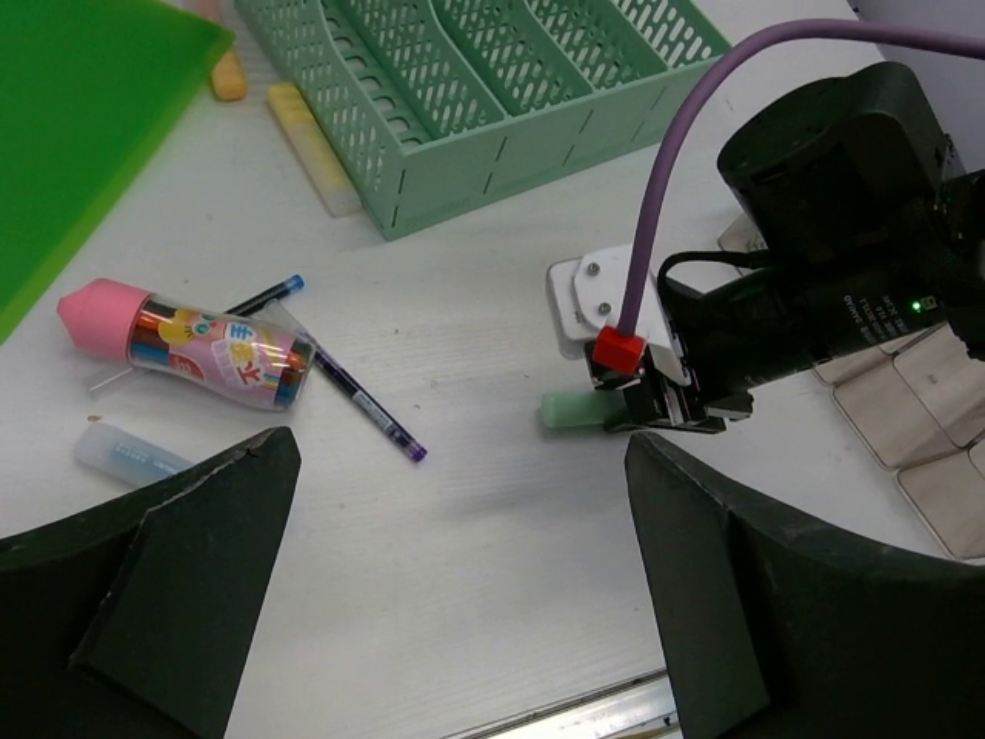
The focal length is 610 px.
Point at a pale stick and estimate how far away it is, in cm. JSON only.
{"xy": [140, 450], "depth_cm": 33.3}
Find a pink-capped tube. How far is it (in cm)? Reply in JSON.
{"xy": [202, 344], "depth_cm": 32.7}
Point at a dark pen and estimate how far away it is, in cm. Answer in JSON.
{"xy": [363, 399], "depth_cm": 37.7}
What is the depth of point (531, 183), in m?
0.485
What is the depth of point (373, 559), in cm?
34.8
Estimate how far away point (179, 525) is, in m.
0.094
